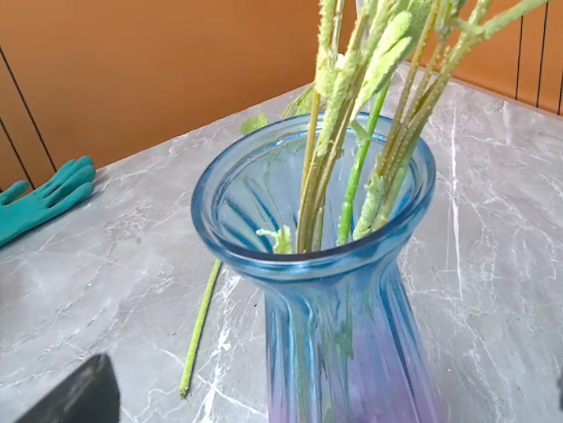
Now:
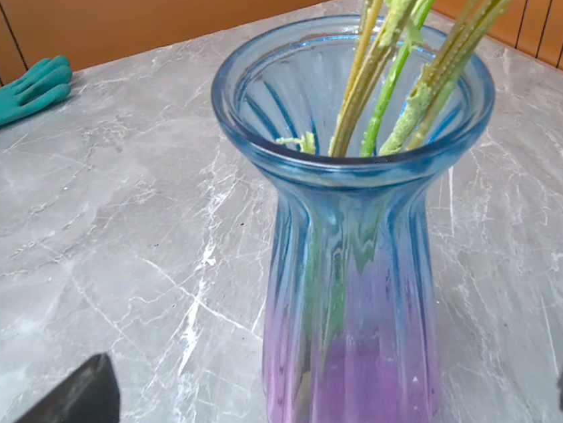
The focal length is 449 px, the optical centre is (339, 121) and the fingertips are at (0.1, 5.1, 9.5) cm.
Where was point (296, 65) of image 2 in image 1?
[273, 161]
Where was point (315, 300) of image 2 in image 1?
[305, 388]
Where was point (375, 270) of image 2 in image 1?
[357, 353]
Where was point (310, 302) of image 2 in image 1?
[302, 391]
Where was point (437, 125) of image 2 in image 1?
[396, 206]
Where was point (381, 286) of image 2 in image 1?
[366, 367]
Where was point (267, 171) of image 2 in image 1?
[241, 271]
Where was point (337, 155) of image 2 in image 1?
[300, 249]
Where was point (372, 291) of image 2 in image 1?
[357, 373]
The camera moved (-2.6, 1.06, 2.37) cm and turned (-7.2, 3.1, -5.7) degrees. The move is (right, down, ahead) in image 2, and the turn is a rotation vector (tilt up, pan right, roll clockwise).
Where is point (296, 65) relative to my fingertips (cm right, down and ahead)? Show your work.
In image 1: (273, 161)
Lens distortion: small
Without the rotation = (273, 161) rotated by (7.2, -3.1, 5.7) degrees = (247, 97)
Disparity in x = 247 − 296 = -49 px
Pixels from centre = 247 − 339 = -92 px
Depth = (focal length × move right − pixels from centre × move ahead) ÷ disparity = (449 × (-2.6) − (-92) × 2.37) ÷ (-49) = (-1167.4 − (-218.04)) ÷ (-49) = -949.36 ÷ (-49) = 19.4 cm
Right of the camera = (x − centre x) × depth ÷ focal length = (296 − 339) × 19.4 ÷ 449 = -1.9 cm
Down from the camera = (y − centre y) × depth ÷ focal length = (65 − 121) × 19.4 ÷ 449 = -2.4 cm
From the fingertips = (right, down, depth) − fingertips = (-1.9, -2.4, 19.4) − (0.1, 5.1, 9.5) = (-2.0, -7.5, 9.9) cm
Between the fingers? no
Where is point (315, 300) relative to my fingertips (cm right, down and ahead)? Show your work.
In image 1: (305, 388)
Lens distortion: small
Without the rotation = (305, 388) rotated by (7.2, -3.1, 5.7) degrees = (261, 313)
Disparity in x = 261 − 315 = -54 px
Pixels from centre = 261 − 339 = -78 px
Depth = (focal length × move right − pixels from centre × move ahead) ÷ disparity = (449 × (-2.6) − (-78) × 2.37) ÷ (-54) = (-1167.4 − (-184.86)) ÷ (-54) = -982.54 ÷ (-54) = 18.2 cm
Right of the camera ≈ -1.0 cm
Down from the camera ≈ 6.7 cm
From the fingertips = (right, down, depth) − fingertips = (-1.0, 6.7, 18.2) − (0.1, 5.1, 9.5) = (-1.1, 1.6, 8.7) cm
Between the fingers? no
